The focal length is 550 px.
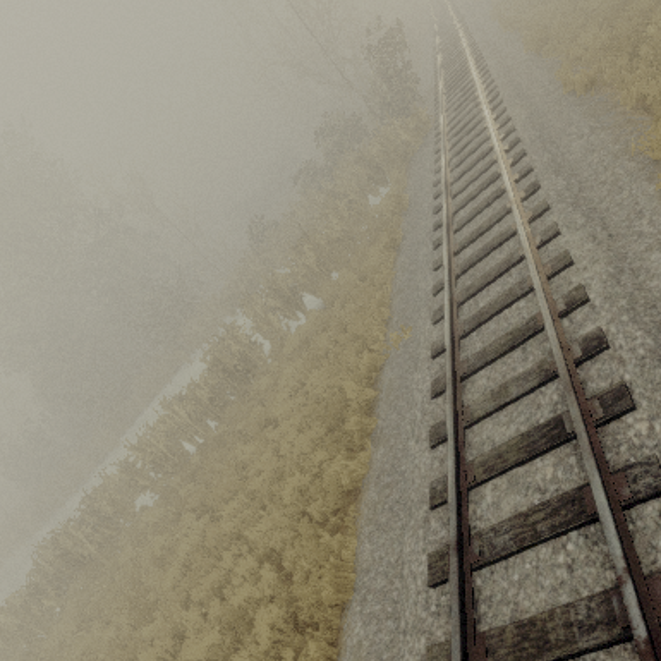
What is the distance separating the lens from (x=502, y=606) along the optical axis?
4643mm

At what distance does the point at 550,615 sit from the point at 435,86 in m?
27.7

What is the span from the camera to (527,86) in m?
16.1

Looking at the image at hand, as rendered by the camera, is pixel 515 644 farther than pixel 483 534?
No

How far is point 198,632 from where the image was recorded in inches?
375

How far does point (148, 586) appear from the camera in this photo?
519 inches

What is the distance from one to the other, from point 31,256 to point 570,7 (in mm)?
32927

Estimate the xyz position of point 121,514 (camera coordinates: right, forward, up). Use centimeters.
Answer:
(-693, 1770, -614)

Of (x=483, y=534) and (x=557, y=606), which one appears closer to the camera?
(x=557, y=606)

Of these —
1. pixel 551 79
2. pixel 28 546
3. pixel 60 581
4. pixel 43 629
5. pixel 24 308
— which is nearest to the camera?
pixel 551 79

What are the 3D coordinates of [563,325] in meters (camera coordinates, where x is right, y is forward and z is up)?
(2.93, 6.89, 0.03)

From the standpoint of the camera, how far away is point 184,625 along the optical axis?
1000cm

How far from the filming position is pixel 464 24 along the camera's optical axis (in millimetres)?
34648

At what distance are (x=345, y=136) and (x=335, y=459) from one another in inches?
992

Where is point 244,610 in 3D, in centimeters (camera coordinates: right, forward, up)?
(-141, 855, -461)

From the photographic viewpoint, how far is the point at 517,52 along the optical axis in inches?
795

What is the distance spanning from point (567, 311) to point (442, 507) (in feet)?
9.64

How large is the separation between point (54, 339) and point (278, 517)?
108 feet

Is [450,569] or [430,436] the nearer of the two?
[450,569]

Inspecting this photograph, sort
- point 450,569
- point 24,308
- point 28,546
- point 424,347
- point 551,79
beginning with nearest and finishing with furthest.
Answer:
point 450,569, point 424,347, point 551,79, point 28,546, point 24,308

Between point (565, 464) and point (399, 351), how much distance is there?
214 inches

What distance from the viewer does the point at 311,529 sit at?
28.1 feet

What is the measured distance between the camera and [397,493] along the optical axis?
7319 millimetres
